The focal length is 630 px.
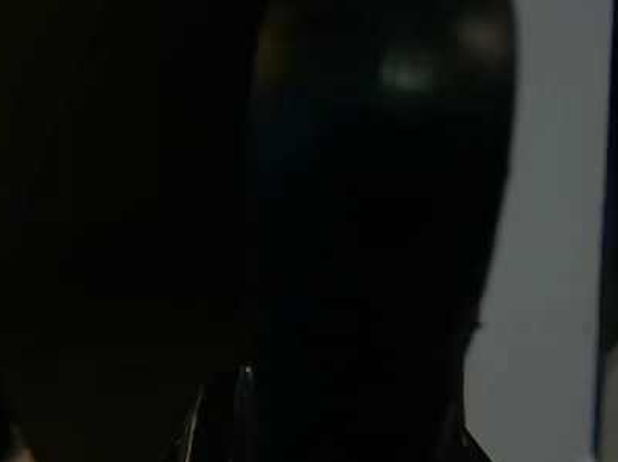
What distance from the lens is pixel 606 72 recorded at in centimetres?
85.9

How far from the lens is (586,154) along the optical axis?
2.826 ft

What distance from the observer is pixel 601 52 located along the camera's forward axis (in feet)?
2.763

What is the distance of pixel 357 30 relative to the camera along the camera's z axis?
0.044 m

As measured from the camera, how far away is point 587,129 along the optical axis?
2.804 feet

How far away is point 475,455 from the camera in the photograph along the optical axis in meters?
0.079

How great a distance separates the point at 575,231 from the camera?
87.3 cm
